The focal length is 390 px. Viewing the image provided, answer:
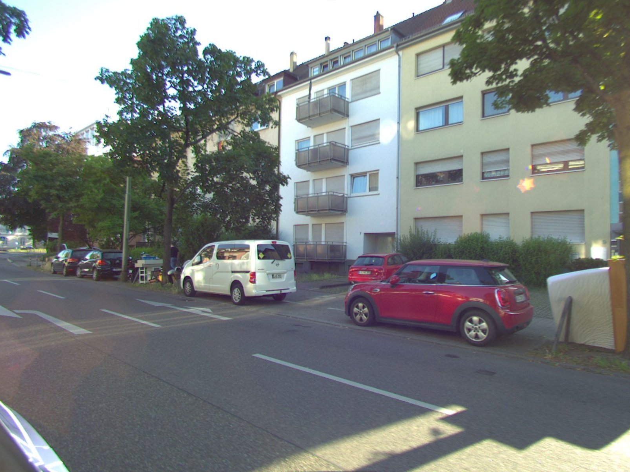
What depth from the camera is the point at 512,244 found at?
1559cm

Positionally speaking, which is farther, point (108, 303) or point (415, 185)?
point (415, 185)

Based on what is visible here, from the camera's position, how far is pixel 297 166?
78.5ft

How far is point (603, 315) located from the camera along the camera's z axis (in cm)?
623

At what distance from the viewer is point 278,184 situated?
528 inches

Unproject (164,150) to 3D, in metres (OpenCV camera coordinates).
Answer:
(-5.06, -2.82, 13.56)

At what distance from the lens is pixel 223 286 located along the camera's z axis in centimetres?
1166

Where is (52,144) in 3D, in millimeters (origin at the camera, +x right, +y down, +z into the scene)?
(-34856, -11940, 54183)

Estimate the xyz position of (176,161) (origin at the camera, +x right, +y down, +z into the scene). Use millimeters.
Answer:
(-4884, -2586, 14163)

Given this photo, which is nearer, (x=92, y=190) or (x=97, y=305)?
(x=97, y=305)

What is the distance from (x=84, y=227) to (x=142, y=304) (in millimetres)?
28036

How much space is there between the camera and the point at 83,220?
2949 cm

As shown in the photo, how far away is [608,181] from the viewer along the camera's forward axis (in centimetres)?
1396

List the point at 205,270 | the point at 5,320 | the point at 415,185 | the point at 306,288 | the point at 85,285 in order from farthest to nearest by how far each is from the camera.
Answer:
the point at 415,185, the point at 85,285, the point at 306,288, the point at 205,270, the point at 5,320

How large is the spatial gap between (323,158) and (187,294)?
12124mm

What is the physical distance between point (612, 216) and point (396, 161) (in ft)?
32.5

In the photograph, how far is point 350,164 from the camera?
22.7 metres

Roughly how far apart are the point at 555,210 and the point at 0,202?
5867 cm

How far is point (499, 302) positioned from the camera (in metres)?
6.32

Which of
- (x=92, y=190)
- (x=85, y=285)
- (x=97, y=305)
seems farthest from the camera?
(x=92, y=190)

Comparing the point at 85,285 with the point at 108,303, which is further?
the point at 85,285

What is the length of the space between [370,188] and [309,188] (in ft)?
14.8

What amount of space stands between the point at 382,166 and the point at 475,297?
1531cm
